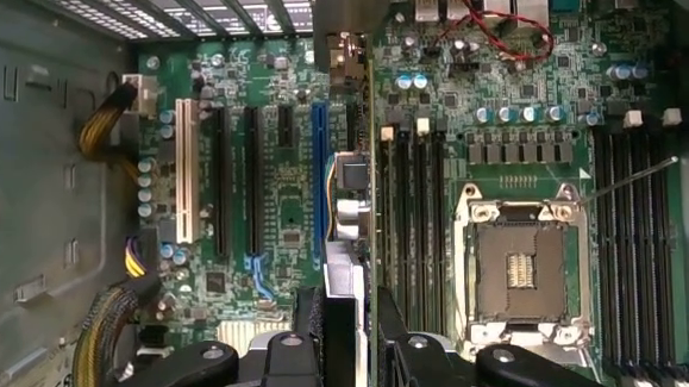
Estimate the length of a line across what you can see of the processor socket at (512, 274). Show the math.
Physical span ~ 7.8 cm
Endpoints: (454, 275), (589, 274)
Span in pixels = sqrt((589 - 454)**2 + (275 - 274)**2) = 135 px
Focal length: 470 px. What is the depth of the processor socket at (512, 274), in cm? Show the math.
Distance = focal length * physical span / span in pixels = 470 * 7.8 / 135 = 27.2 cm
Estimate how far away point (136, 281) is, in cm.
22.9
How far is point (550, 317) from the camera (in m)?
0.27
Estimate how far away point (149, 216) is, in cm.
29.2
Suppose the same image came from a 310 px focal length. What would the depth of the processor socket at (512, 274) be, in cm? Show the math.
Distance = focal length * physical span / span in pixels = 310 * 7.8 / 135 = 17.9 cm
